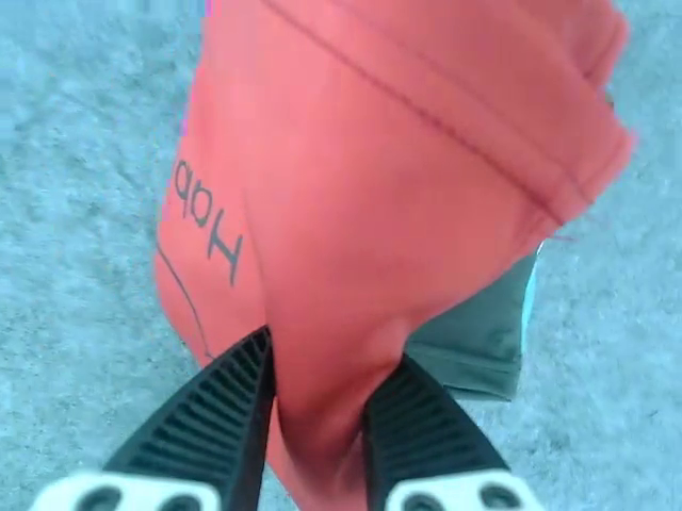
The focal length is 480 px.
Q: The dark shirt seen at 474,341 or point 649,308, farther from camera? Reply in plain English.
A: Between point 649,308 and the dark shirt seen at 474,341, the one that lies farther from the camera is point 649,308.
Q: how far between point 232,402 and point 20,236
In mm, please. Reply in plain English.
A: The actual distance between point 232,402 and point 20,236 is close to 204 mm.
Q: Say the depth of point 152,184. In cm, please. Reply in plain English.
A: Along the camera's viewing axis, point 152,184 is 24.4 cm out.
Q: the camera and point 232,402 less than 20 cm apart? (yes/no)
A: yes
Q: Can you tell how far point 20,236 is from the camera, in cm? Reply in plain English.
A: The distance between the lens and point 20,236 is 23.9 cm.
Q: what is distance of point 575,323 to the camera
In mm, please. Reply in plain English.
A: The camera sees point 575,323 at a depth of 295 mm.
